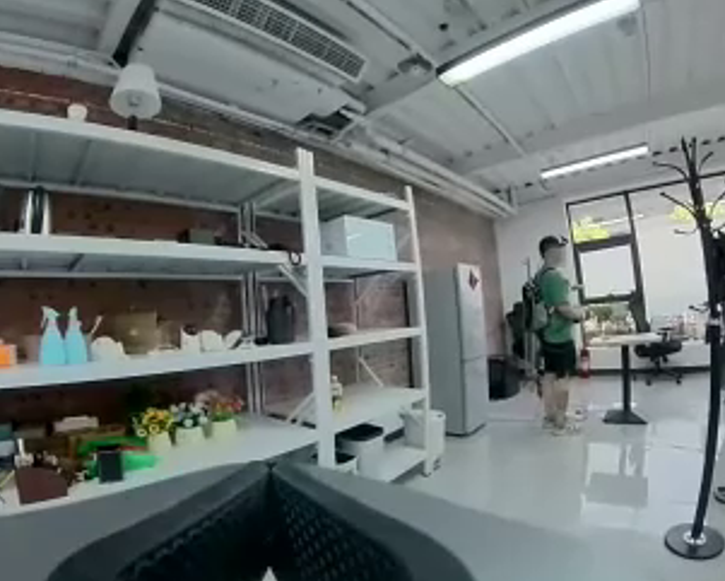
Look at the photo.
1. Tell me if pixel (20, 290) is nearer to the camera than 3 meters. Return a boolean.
true
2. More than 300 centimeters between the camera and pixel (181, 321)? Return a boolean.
false
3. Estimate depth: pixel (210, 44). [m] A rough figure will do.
Approximately 1.49 meters.
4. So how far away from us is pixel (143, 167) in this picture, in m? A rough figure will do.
1.31 meters, roughly.
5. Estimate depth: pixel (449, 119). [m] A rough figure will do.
Maybe 3.25 meters.
